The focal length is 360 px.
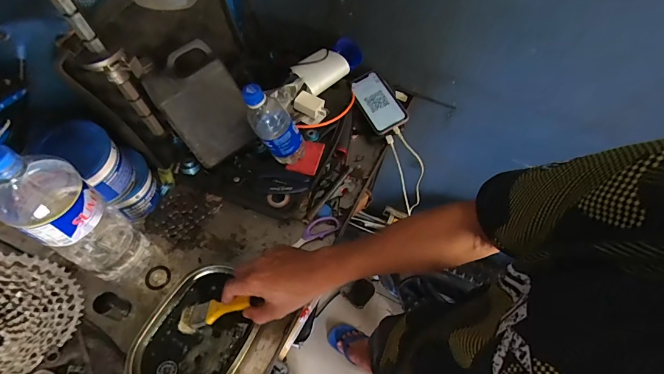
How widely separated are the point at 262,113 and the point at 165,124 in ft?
0.628

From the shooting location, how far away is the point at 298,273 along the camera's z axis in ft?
1.480

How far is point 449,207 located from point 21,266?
0.573 metres

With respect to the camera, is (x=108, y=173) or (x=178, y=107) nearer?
(x=108, y=173)

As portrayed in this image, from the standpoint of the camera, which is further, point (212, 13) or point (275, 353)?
point (212, 13)

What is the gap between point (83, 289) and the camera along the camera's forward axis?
0.583 metres

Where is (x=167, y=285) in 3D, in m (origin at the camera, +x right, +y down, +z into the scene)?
(-0.277, 0.167, 0.599)

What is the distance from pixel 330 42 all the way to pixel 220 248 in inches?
21.07

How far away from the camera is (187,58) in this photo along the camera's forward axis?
2.154 ft

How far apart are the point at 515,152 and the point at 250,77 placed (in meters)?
0.604

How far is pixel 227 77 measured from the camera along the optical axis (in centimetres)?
60.9

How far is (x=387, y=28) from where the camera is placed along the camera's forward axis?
74.1 cm

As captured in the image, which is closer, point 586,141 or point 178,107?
point 178,107

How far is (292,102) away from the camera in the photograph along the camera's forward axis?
0.700 meters

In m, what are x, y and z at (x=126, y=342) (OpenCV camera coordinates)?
(-0.323, 0.243, 0.558)

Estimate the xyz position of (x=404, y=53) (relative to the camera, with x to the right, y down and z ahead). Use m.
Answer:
(0.155, -0.286, 0.764)

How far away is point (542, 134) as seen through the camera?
2.479 feet

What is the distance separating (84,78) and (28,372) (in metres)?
0.430

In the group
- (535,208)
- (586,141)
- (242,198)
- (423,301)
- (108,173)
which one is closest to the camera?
(535,208)

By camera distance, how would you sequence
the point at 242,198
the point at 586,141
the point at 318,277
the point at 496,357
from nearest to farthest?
the point at 496,357 → the point at 318,277 → the point at 242,198 → the point at 586,141

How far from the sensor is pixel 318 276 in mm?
452

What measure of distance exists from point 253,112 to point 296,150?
10.4cm

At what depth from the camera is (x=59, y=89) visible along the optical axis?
0.503m
